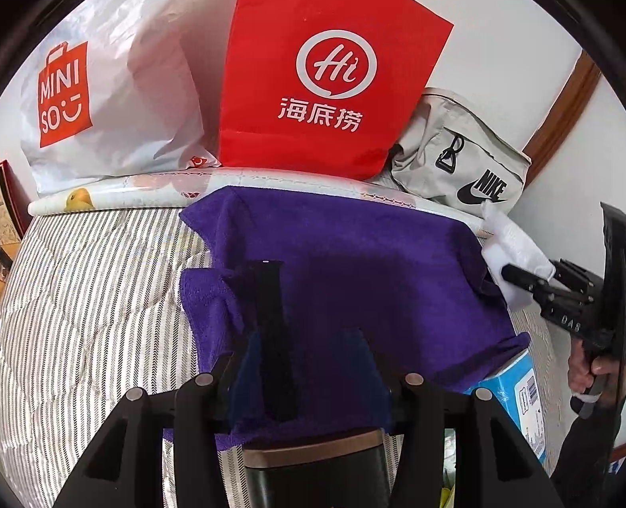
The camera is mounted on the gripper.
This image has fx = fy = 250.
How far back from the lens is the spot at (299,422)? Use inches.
5.4
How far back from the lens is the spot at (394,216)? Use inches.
10.8
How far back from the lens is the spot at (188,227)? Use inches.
8.7
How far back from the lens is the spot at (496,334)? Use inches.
9.2
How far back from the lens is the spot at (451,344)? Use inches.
8.7
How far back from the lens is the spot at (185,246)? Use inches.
8.2
